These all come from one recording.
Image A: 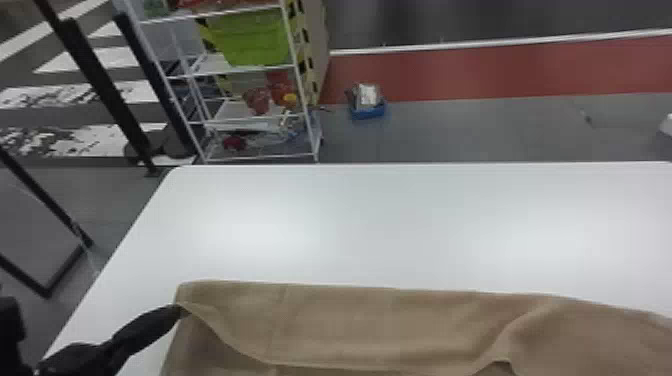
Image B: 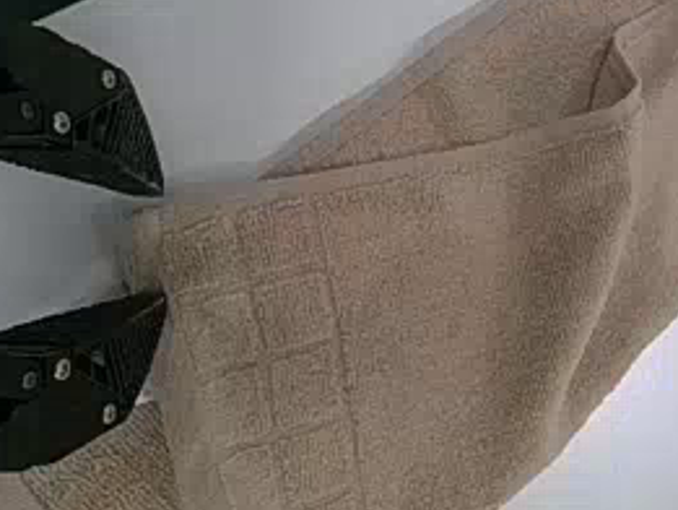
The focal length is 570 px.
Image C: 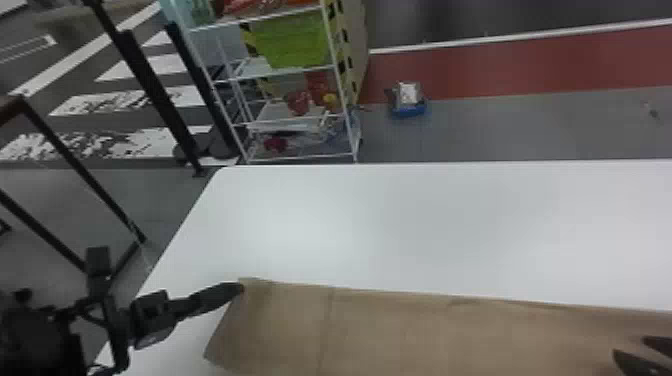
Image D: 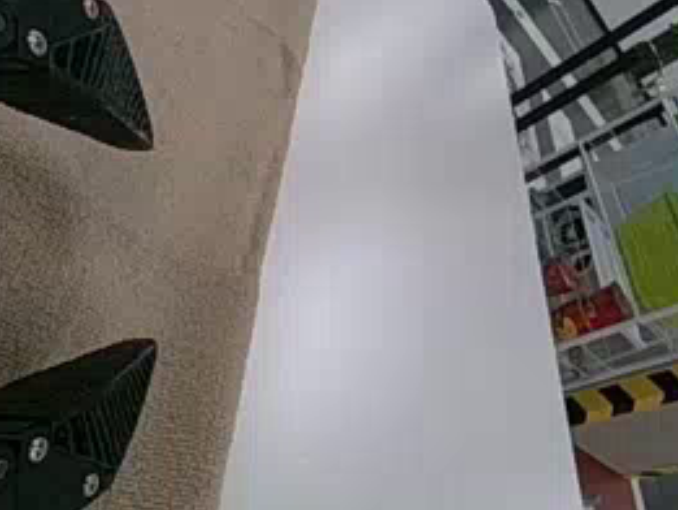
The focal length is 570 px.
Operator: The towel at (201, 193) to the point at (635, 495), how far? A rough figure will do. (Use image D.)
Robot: 306 centimetres
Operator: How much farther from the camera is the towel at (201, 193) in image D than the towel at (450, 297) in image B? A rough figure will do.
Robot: 4 centimetres
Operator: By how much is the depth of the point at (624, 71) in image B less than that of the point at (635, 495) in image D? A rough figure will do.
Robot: 241 centimetres
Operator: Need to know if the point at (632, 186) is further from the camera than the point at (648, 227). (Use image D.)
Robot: yes
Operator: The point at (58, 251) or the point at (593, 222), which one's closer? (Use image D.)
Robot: the point at (58, 251)
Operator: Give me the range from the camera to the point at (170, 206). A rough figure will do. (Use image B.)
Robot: 20 centimetres
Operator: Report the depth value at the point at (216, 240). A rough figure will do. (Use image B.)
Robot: 21 centimetres
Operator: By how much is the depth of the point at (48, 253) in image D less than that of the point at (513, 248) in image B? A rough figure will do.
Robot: 4 centimetres
